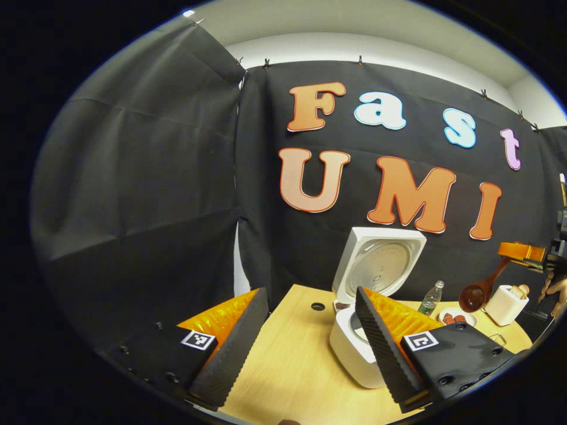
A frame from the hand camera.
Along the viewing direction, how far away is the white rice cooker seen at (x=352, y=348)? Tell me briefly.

The depth of the white rice cooker seen at (x=352, y=348) is 11.3 in.

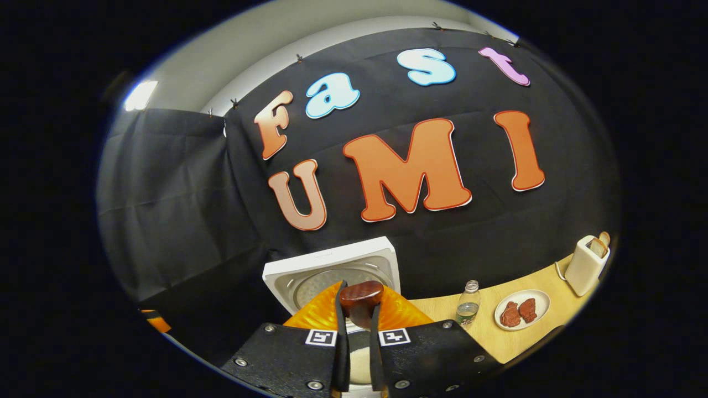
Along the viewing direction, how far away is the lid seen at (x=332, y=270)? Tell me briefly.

The depth of the lid seen at (x=332, y=270) is 10.8 in.

